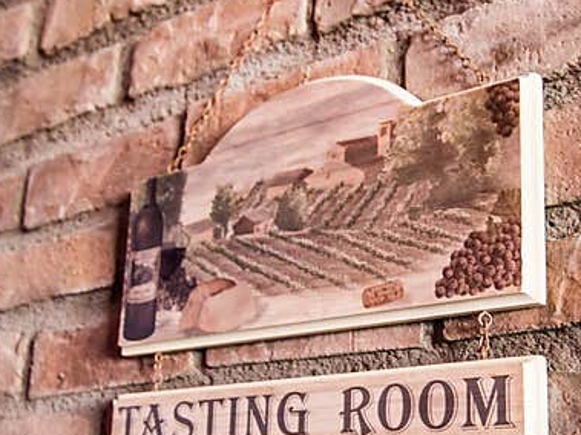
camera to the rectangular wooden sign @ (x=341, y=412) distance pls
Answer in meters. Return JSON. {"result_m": 0.610}
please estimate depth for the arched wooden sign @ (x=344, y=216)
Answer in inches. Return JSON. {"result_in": 25.1}
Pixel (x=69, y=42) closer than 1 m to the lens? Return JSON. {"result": true}
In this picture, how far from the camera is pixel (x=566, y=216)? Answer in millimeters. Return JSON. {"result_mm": 589}
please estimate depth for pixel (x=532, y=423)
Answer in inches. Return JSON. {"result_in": 21.8}
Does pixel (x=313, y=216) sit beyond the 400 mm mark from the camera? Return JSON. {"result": true}
